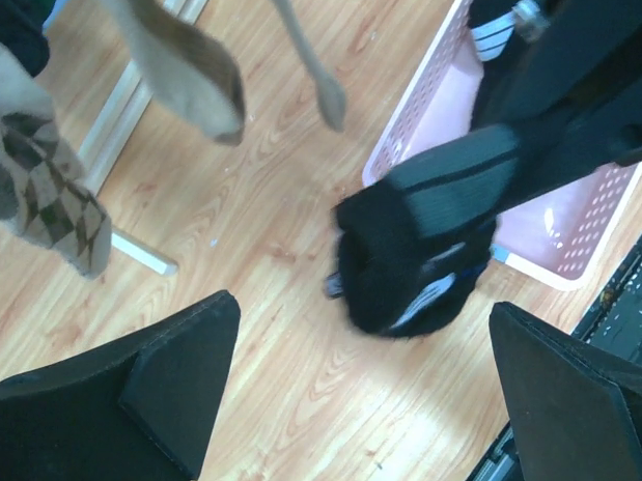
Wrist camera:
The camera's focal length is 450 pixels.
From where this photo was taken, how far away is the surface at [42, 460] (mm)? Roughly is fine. 65
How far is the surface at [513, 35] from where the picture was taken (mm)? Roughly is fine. 413
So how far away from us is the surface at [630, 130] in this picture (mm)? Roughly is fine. 117
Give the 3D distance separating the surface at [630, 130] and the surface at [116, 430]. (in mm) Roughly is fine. 142
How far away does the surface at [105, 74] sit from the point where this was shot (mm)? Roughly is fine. 563
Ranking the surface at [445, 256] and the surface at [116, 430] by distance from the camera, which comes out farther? surface at [445, 256]
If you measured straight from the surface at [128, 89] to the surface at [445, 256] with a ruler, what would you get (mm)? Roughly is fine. 511
